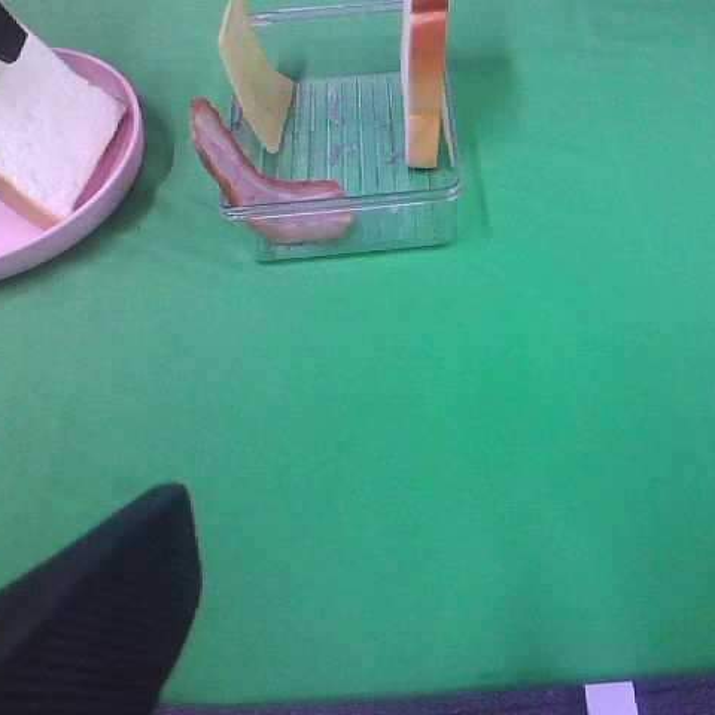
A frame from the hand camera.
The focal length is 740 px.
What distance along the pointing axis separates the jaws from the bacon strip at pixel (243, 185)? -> 32.1cm.
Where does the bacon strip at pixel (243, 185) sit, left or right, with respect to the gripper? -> Left.
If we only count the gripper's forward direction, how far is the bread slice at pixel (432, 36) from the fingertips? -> 33.7cm.
